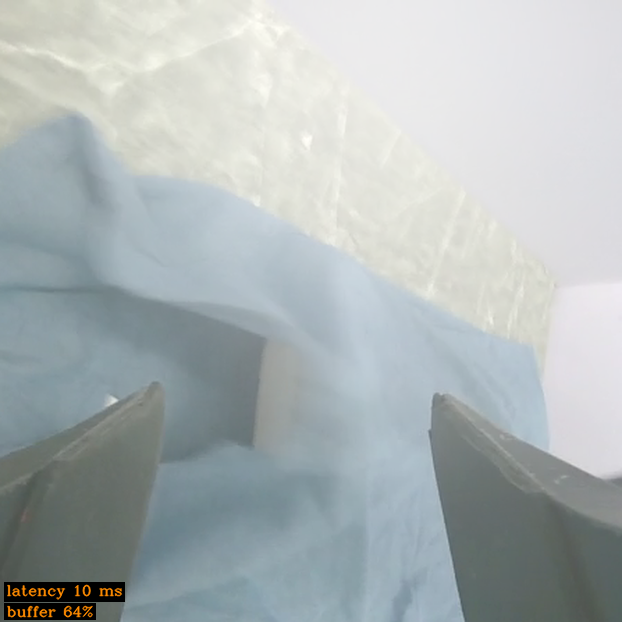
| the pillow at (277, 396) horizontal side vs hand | Left |
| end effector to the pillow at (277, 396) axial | 14.5 cm |
